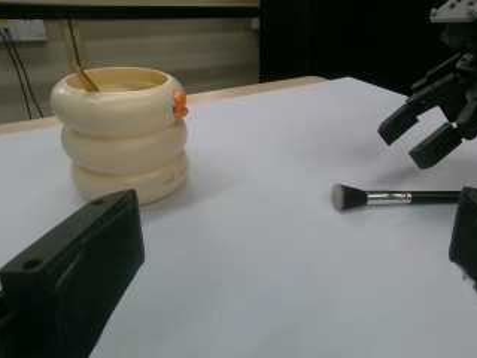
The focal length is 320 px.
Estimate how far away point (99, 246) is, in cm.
7.5
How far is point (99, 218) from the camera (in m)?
0.077
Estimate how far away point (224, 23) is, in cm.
173.8
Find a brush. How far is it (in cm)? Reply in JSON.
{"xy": [351, 197], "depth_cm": 29.4}
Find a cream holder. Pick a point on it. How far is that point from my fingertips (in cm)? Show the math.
Where the fingertips would meet: at (293, 197), depth ≈ 11.2 cm
Cream holder: at (124, 130), depth ≈ 23.9 cm
Forward = object depth - fingertip depth = 23.9 - 11.2 = 12.7 cm
Right of the fingertips ≈ -11.3 cm
Down from the fingertips ≈ -4.2 cm
Total distance = sqrt(forward^2 + right^2 + down^2) = sqrt(12.7^2 + (-11.3)^2 + (-4.2)^2) = 17.5 cm
